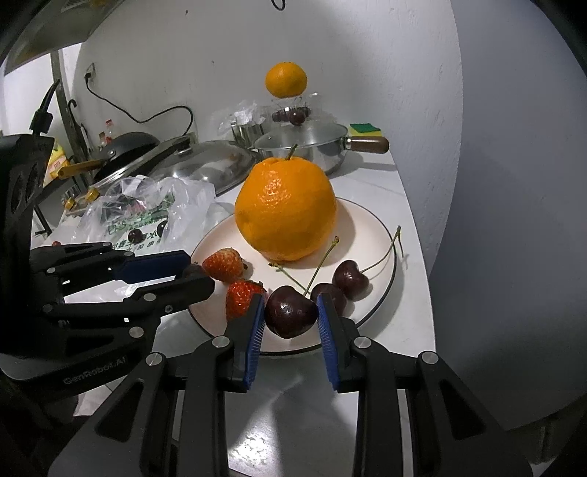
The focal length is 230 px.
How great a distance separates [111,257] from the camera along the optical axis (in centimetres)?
11.8

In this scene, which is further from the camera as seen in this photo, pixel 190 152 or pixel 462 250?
pixel 190 152

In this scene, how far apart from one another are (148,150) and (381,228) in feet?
2.400

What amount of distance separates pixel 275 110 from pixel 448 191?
576 millimetres

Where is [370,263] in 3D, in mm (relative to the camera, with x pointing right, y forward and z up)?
(69, 185, -20)

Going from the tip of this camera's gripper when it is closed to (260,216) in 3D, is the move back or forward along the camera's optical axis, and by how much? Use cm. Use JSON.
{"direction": "forward", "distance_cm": 4.1}

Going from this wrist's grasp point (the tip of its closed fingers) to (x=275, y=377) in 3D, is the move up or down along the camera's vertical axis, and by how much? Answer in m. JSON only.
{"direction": "down", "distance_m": 0.061}

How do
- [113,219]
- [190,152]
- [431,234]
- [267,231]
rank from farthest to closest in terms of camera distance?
[431,234]
[190,152]
[113,219]
[267,231]

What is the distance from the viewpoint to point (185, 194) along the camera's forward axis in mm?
277

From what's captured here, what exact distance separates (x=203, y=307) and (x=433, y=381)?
0.549 feet

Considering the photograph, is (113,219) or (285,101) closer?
(113,219)

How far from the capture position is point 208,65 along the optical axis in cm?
51.6

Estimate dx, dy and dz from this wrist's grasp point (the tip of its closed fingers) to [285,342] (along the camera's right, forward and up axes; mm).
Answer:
(-5, 11, -32)

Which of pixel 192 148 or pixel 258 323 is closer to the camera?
pixel 258 323

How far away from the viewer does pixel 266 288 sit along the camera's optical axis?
0.636 ft

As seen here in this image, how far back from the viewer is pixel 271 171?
173 millimetres

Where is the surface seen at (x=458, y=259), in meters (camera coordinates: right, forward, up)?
(0.352, 0.378, -0.040)

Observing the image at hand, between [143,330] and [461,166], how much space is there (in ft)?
1.706

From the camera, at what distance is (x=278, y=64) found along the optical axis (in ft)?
1.285

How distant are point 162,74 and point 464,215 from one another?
99.0 cm

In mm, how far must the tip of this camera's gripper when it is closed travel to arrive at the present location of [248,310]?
34

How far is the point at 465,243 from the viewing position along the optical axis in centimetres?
34.8

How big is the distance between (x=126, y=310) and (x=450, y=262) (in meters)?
0.559

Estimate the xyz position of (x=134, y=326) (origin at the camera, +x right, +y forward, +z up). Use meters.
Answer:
(-0.070, 0.079, -0.039)

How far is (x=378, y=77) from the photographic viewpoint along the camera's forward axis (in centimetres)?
44.8

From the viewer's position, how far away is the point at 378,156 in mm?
402

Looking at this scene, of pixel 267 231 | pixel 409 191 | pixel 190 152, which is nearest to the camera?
pixel 267 231
